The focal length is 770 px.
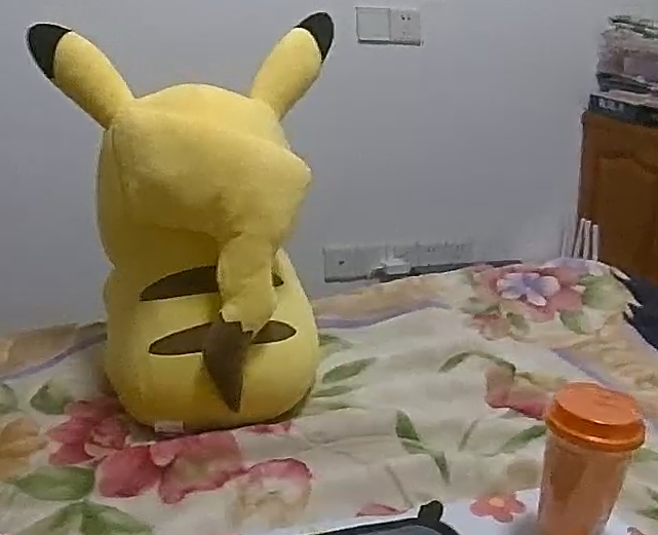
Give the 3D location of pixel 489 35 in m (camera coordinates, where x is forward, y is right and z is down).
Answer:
(1.932, 0.425, -0.625)

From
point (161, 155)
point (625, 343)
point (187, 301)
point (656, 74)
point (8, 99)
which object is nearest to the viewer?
point (161, 155)

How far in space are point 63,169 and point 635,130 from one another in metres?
1.415

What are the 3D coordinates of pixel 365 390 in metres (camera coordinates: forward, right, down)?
(0.901, 0.044, 0.145)

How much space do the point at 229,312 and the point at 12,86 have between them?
3.671 feet

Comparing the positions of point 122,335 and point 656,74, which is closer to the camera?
point 122,335

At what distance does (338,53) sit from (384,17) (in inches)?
6.05

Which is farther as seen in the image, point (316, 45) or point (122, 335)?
point (316, 45)

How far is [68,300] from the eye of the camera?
174.4 cm

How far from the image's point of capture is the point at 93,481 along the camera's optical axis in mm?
696

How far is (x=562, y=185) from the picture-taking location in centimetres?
213.3

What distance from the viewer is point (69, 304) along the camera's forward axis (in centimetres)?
175.1

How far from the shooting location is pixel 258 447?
77.1 cm

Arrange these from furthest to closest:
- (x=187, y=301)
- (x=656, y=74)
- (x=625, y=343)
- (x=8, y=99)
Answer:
(x=656, y=74) > (x=8, y=99) > (x=625, y=343) > (x=187, y=301)

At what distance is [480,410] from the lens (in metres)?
0.869

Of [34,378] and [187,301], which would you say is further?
[34,378]

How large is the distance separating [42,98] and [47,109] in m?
0.029

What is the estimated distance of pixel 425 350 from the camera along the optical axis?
1.010m

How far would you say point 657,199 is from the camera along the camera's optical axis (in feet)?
6.018

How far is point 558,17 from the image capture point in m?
1.970

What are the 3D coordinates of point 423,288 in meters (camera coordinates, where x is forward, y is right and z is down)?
(1.193, 0.147, 0.029)

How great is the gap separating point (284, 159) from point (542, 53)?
145.9 centimetres

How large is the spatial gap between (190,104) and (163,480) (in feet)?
1.256
